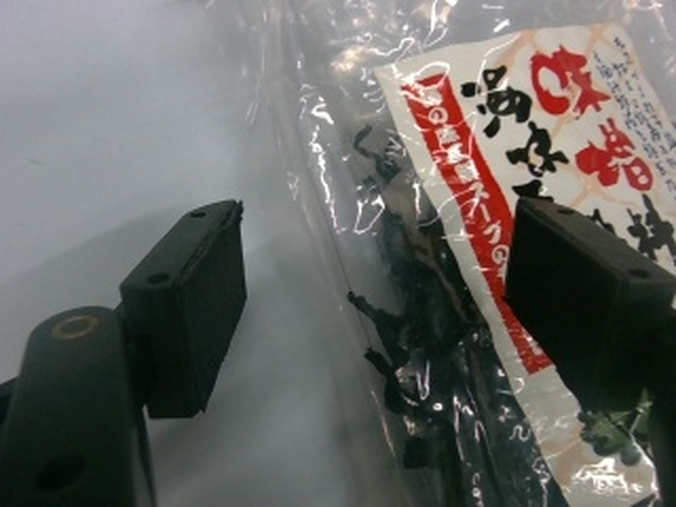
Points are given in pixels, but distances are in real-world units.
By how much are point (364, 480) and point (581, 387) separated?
2.37 inches

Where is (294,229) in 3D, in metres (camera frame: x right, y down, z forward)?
(-0.011, -0.006, 0.122)

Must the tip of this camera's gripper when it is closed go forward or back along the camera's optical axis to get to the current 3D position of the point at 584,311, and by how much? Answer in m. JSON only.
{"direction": "back", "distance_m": 0.029}

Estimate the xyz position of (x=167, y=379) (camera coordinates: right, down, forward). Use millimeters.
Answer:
(-27, 20, 74)

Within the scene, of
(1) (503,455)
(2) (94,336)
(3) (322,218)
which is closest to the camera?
(2) (94,336)

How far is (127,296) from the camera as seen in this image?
0.229 ft

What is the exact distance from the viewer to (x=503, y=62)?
0.420 ft

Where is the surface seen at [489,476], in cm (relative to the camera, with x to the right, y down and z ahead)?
(3.4, 4.9, 10.0)

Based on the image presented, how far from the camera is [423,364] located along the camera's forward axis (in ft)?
0.342

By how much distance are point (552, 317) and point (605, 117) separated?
8.2 centimetres

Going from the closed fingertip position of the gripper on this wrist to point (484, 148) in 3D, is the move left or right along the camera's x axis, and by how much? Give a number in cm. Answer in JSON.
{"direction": "right", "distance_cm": 3.1}

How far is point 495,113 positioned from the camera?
123 millimetres

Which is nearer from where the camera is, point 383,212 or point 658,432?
point 658,432

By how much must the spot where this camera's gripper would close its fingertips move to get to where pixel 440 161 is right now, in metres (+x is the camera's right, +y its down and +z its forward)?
(0.019, -0.019, 0.009)

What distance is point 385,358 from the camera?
0.346ft

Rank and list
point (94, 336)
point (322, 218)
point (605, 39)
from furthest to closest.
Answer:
point (605, 39) > point (322, 218) > point (94, 336)

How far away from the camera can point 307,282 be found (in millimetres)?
120

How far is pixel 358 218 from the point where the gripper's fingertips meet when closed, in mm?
18

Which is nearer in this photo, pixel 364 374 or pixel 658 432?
pixel 658 432

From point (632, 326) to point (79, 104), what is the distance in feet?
0.415

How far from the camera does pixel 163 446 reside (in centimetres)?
10.3

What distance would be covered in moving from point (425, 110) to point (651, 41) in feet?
0.429

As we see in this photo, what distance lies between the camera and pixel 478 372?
0.346 ft

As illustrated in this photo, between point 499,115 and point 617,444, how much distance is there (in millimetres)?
88

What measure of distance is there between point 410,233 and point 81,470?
3.25 inches

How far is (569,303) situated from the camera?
8.2cm

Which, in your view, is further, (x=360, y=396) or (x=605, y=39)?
(x=605, y=39)
